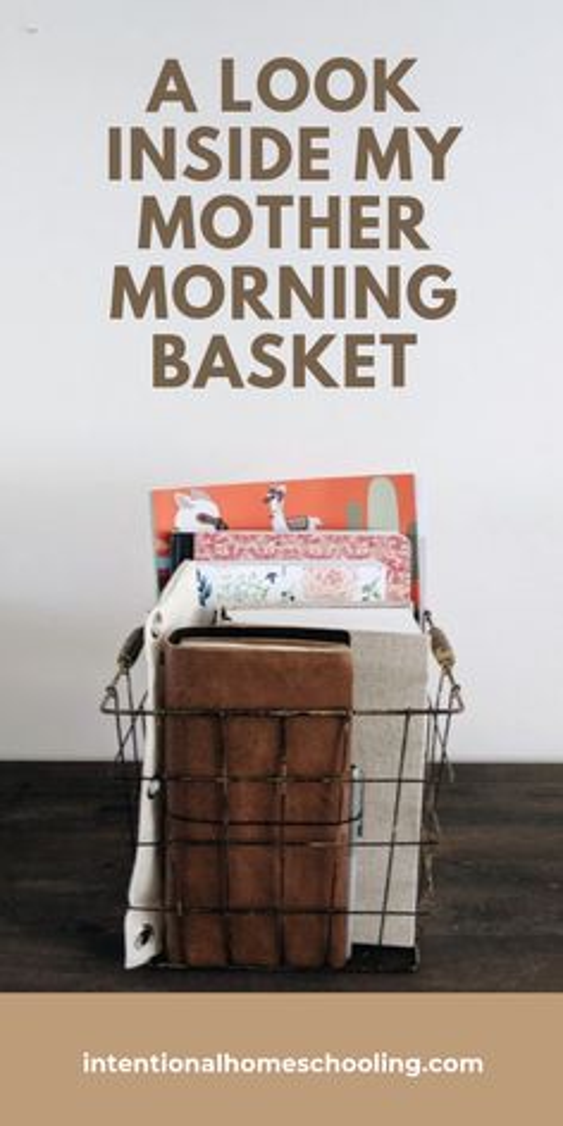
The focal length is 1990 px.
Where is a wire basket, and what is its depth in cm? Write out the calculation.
Position in the image: (297, 833)
Edge pixels: (115, 771), (430, 862)
Apparent size = sqrt((430 - 115)^2 + (862 - 771)^2) = 328 px
Actual size: about 22.5 cm
Distance from the camera = focal length * actual size / apparent size = 1990 * 22.5 / 328 = 136.5 cm
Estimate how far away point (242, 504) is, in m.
1.50
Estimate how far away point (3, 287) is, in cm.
175.6
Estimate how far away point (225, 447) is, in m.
1.78
